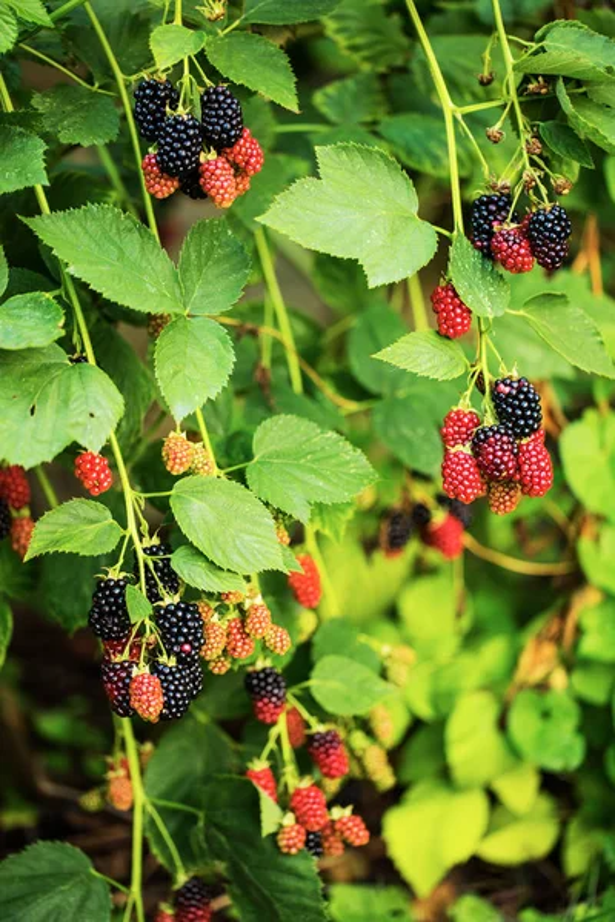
Can you estimate how long the unripe red blackberry at (x=535, y=466) is?
Answer:
1 in
Determine the distance from the unripe red blackberry at (x=535, y=466) to the green leaf at (x=357, y=215).
Options: 5 in | 7 in | 12 in
Answer:
5 in
From this photo, how wide is the hanging berry cluster at (x=196, y=143)?
Options: 2 in | 1 in
Answer:
2 in
Along whichever side is longest, how long is the ripe black blackberry at (x=220, y=117)?
Answer:
1 in
